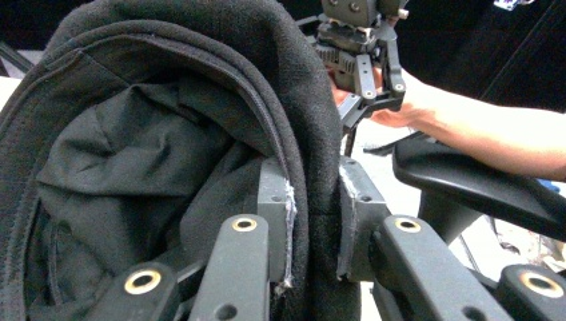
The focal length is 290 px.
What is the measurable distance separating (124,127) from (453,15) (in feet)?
5.577

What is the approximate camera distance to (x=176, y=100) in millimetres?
129

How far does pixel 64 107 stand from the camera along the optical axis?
0.410 ft

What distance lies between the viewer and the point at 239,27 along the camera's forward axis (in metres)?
0.091

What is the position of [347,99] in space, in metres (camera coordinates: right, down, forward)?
(0.049, -0.046, 0.218)

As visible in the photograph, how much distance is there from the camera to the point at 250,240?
0.209ft

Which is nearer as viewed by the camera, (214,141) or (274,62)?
(274,62)

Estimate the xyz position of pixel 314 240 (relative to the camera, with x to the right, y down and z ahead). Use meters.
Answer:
(0.009, 0.023, 0.085)

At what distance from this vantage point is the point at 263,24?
90 mm

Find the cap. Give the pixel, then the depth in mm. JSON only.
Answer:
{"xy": [167, 134], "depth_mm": 132}

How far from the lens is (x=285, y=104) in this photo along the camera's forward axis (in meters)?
0.093

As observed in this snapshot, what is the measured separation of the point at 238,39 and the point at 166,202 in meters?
0.085

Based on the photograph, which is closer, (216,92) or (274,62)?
(274,62)

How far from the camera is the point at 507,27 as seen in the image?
1.363 metres

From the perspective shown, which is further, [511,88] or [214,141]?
[511,88]

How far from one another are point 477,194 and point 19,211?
0.389 m

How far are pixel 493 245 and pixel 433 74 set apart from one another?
922 millimetres

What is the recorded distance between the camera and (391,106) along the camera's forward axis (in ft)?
0.736
